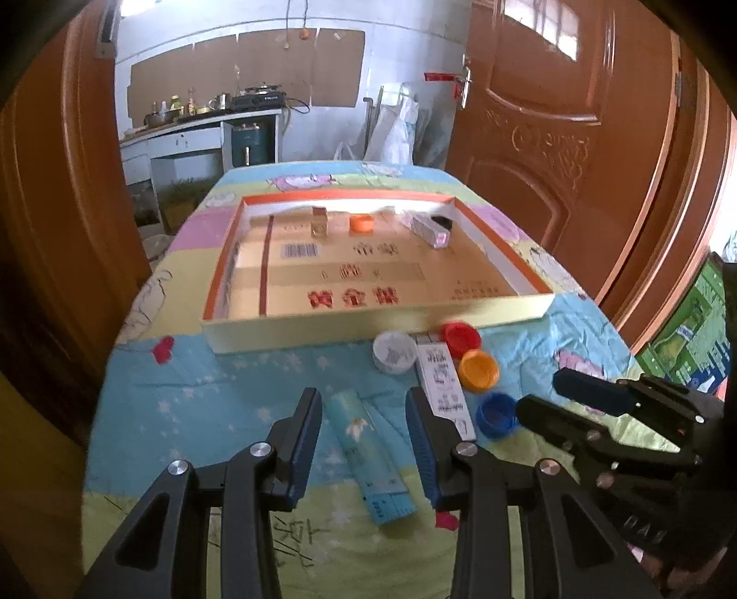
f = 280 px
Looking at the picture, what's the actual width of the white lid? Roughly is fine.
Maybe 31 mm.
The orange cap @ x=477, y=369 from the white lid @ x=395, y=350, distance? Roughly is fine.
My estimate is 60 mm.
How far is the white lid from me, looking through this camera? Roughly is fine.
191 mm.
